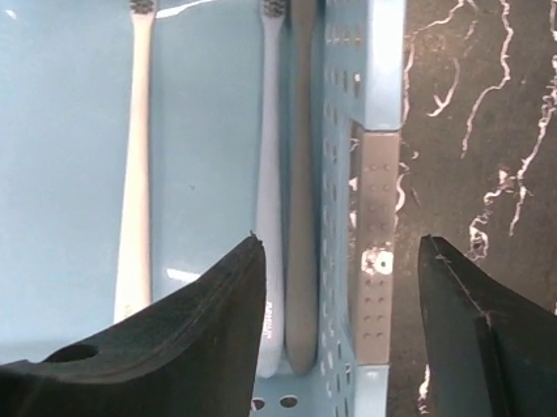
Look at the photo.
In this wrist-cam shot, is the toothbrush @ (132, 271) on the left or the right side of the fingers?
left
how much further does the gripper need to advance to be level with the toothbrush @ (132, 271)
47 millimeters
